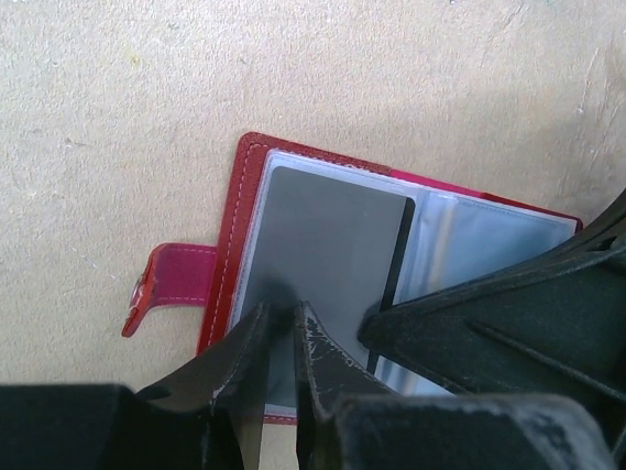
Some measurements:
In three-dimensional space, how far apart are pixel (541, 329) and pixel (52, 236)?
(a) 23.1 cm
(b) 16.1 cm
(b) 16.1 cm
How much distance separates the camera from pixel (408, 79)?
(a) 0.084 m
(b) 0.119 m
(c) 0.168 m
(c) 0.168 m
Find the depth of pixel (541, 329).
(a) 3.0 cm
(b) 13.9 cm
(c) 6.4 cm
(b) 13.9 cm
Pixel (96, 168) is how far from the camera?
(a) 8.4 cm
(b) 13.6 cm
(b) 13.6 cm
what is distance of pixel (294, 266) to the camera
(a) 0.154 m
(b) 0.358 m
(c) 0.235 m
(a) 0.154 m
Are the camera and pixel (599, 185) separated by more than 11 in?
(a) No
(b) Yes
(a) No
